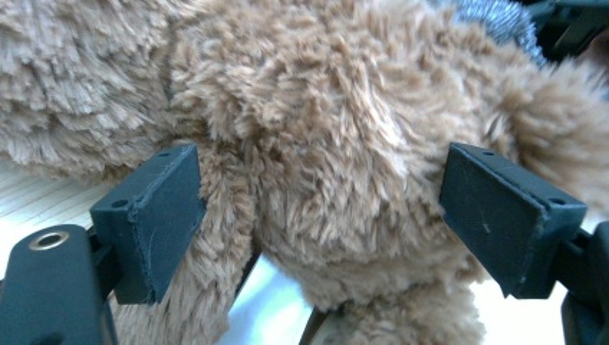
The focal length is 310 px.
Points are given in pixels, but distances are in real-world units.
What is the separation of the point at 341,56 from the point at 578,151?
8.2 cm

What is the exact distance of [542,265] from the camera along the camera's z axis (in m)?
0.071

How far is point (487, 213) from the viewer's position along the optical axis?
82mm

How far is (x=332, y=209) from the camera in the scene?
3.99 inches

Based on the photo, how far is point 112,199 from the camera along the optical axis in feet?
0.234

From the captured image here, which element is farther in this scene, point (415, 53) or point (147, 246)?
point (415, 53)

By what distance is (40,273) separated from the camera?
56 mm

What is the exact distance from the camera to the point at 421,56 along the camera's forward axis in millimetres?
105

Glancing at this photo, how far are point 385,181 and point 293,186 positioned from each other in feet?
0.097

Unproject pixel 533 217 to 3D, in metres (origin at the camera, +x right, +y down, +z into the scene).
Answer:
(0.051, 0.010, 0.068)

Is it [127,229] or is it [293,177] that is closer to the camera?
[127,229]

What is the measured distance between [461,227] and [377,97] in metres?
0.047

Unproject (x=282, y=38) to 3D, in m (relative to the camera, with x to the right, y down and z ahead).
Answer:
(-0.007, -0.044, 0.101)

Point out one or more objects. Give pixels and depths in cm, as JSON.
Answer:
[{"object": "bear", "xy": [323, 144], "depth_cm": 9.8}]

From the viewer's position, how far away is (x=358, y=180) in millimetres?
99

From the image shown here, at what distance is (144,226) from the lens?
70mm

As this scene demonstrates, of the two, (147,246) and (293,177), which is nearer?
(147,246)

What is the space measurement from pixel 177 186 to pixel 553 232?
3.61 inches
